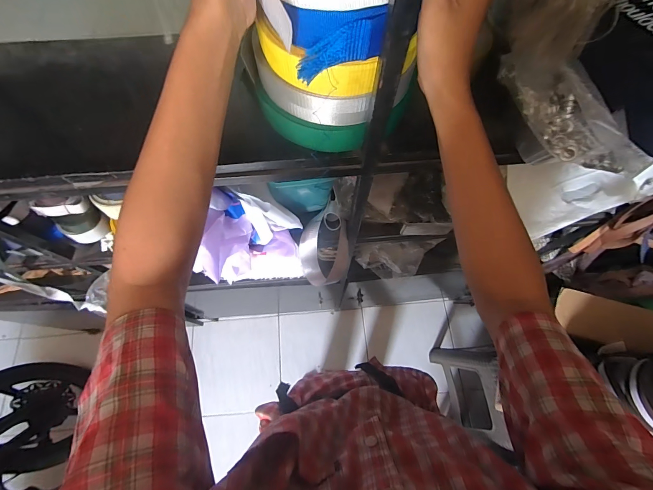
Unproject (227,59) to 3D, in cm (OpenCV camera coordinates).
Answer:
(-8.1, -15.2, 26.0)

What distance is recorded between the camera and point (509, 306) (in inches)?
12.60

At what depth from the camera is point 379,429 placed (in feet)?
1.025

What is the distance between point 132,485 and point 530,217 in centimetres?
61.2

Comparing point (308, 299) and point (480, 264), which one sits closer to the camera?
point (480, 264)

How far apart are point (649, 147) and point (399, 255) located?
0.551 m

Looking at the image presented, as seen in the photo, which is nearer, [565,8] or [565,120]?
[565,8]

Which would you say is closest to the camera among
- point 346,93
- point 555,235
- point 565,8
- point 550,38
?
point 565,8

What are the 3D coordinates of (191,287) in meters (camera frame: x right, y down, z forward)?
(-0.359, 0.114, 0.841)

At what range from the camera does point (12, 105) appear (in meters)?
0.412

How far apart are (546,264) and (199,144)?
99.3 cm

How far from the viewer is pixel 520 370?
0.276m

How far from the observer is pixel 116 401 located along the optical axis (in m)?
0.199

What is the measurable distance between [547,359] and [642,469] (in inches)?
3.25

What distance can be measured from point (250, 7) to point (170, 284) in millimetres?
241

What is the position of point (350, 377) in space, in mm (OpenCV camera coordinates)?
(42, 231, 552)

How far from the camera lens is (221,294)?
58.26 inches

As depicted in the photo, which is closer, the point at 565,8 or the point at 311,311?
the point at 565,8

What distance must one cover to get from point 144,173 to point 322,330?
1.319 meters

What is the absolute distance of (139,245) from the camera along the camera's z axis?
0.255m

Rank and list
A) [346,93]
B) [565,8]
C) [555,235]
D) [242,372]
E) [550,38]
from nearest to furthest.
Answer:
[565,8], [550,38], [346,93], [555,235], [242,372]

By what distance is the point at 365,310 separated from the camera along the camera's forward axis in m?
1.518

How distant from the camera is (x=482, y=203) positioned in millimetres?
310
